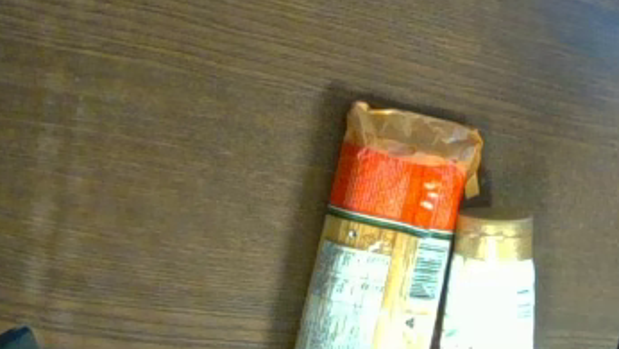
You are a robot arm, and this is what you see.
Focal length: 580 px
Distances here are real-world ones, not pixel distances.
Euclidean the spot at <508, 29>–the spot at <253, 163> - 0.20 m
depth of the spot at <253, 163> - 0.36 m
the spot at <279, 188> distance from lens - 0.37 m
